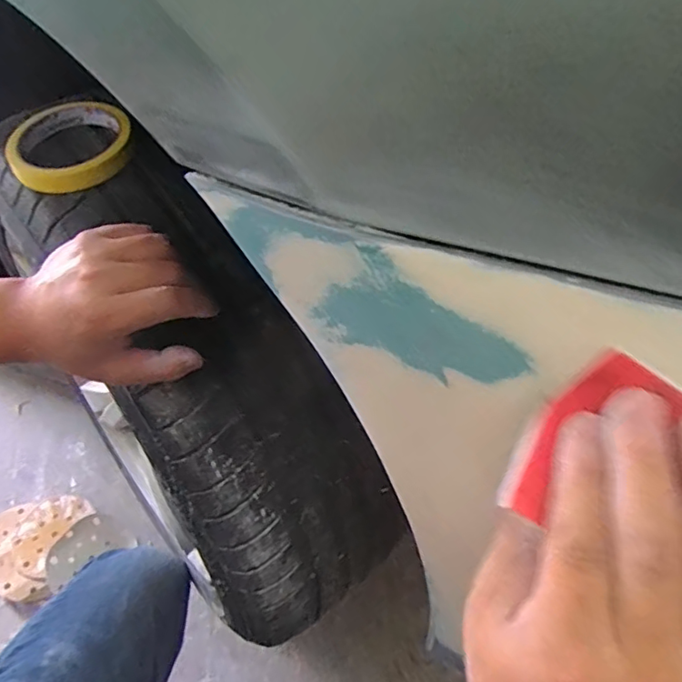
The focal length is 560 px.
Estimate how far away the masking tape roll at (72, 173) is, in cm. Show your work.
Edge pixels: (4, 147), (130, 147)
Real span ≈ 9.8 cm
Apparent span = 130 - 4 = 126 px
Depth = focal length × real span / apparent span = 560 × 9.8 / 126 = 43.6 cm
